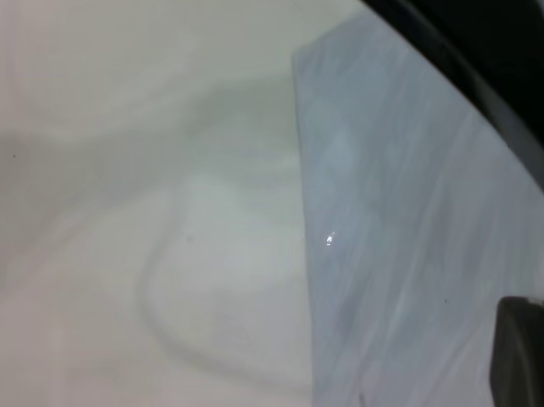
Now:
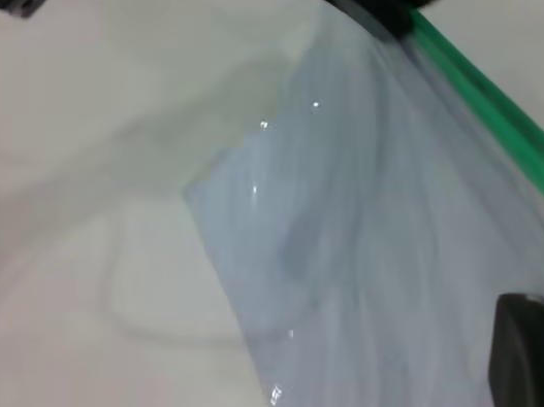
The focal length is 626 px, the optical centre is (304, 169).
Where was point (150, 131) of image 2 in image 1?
[233, 84]
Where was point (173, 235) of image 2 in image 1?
[252, 199]
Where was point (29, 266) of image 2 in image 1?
[94, 209]
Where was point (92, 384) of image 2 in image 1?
[155, 344]
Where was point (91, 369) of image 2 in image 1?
[155, 328]
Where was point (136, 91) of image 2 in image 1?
[221, 38]
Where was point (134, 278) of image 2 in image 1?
[207, 239]
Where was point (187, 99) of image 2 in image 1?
[276, 54]
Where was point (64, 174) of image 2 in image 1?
[137, 118]
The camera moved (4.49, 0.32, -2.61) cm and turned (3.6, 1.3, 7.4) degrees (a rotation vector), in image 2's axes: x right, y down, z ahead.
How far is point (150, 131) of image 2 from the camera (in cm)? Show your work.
In image 1: (233, 84)
Lens distortion: small
Without the rotation = (233, 84) rotated by (-3.6, -1.3, -7.4) degrees = (211, 134)
Disparity in x = 211 - 150 = 61 px
Pixels from centre = 211 - 304 = -93 px
Depth = (focal length * move right - pixels from centre * move ahead) / disparity = (626 * 4.49 - (-93) * (-2.61)) / 61 = (2810.74 - 242.73) / 61 = 2568.01 / 61 = 42.1 cm
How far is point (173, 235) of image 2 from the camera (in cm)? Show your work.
In image 1: (252, 199)
Lens distortion: small
Without the rotation = (252, 199) rotated by (-3.6, -1.3, -7.4) degrees = (244, 246)
Disparity in x = 244 - 173 = 71 px
Pixels from centre = 244 - 304 = -60 px
Depth = (focal length * move right - pixels from centre * move ahead) / disparity = (626 * 4.49 - (-60) * (-2.61)) / 71 = (2810.74 - 156.6) / 71 = 2654.14 / 71 = 37.4 cm
